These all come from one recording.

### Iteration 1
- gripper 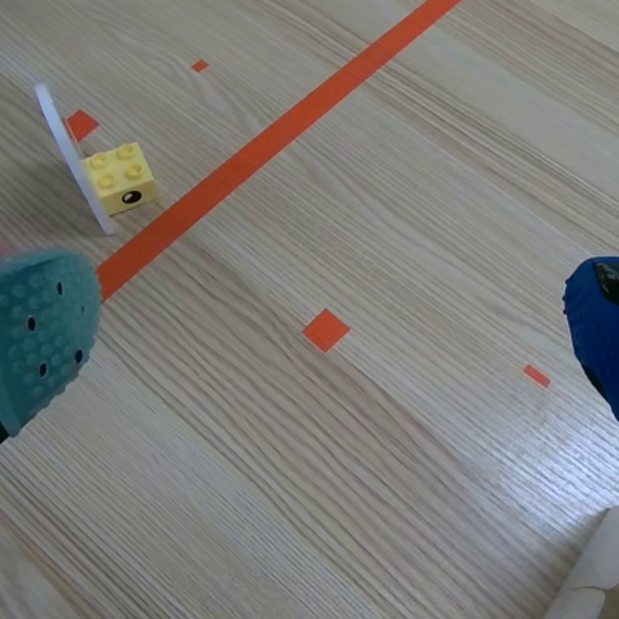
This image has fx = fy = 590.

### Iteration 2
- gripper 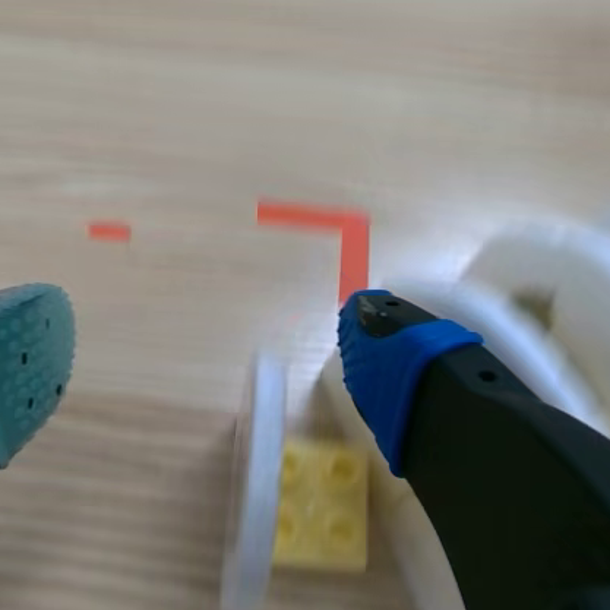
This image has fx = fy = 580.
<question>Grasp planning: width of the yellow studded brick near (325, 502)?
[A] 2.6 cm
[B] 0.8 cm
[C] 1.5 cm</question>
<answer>A</answer>
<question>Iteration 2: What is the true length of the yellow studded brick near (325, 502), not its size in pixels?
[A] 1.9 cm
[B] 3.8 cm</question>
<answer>B</answer>
